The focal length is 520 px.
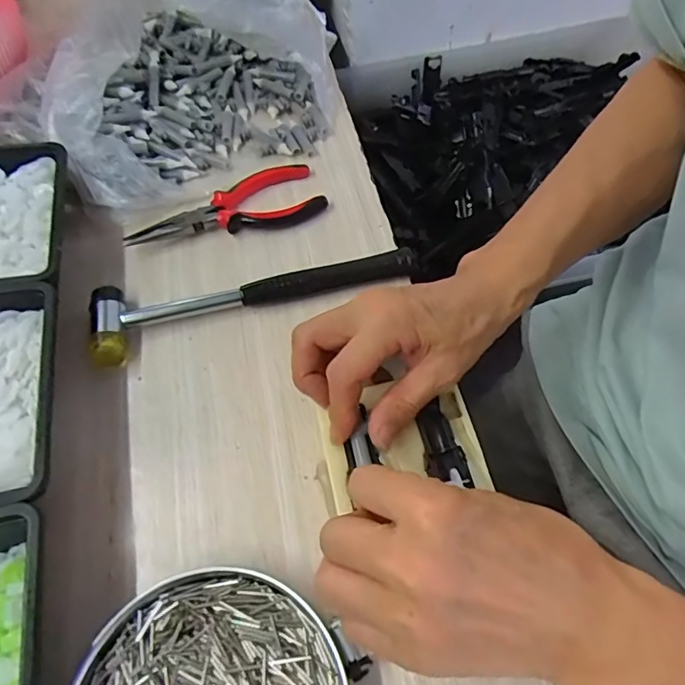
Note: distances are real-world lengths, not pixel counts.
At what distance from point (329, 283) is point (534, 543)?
0.229 m

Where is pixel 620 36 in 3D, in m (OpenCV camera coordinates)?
(0.362, -0.399, 0.661)

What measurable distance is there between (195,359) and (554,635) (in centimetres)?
26.7

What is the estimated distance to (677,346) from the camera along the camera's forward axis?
0.310 m

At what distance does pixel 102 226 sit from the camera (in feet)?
1.382

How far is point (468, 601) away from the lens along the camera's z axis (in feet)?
0.674

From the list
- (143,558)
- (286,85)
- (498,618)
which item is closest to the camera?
(498,618)

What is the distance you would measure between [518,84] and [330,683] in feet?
2.226

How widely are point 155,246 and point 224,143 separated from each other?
124mm

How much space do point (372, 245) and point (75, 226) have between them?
0.841 feet

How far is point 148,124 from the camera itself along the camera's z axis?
0.460m

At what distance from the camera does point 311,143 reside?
18.52 inches

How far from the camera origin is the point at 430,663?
0.701ft

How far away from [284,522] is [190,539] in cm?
5.5

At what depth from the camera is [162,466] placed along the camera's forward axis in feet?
1.084

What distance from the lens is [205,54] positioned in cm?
50.5

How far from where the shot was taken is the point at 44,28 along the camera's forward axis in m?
0.603

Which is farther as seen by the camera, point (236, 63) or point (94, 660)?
point (236, 63)

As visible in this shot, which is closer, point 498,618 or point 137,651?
point 498,618

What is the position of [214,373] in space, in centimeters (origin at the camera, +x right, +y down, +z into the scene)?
(-8.9, 2.1, 36.3)

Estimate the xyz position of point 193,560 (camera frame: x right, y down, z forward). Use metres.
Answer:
(-0.085, 0.124, 0.303)

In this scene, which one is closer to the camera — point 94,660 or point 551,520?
point 551,520

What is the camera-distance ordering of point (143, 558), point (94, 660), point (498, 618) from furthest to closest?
point (143, 558), point (94, 660), point (498, 618)
